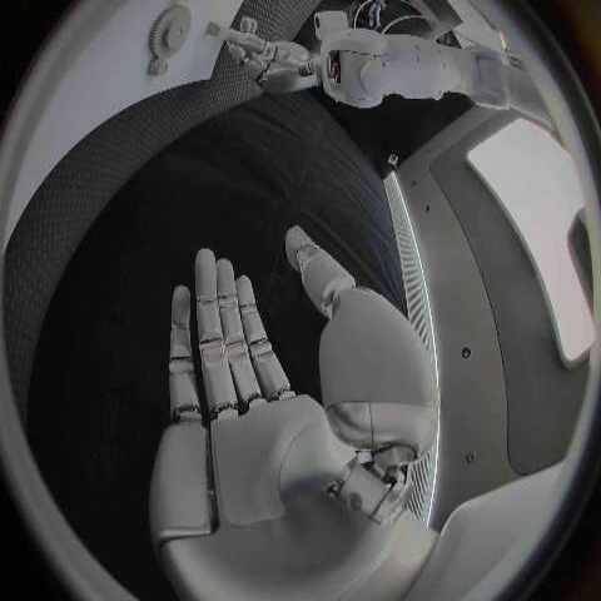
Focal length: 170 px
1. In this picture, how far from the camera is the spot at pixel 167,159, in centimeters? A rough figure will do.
I'd estimate 43 centimeters.
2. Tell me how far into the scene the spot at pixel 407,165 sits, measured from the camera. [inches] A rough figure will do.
Close to 70 inches.
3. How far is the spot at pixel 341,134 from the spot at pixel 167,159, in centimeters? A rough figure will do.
About 187 centimeters apart.
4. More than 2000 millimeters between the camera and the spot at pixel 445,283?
No.
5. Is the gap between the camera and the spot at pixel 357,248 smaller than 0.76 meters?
No.
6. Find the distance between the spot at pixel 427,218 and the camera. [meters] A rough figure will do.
1.42 meters from the camera.
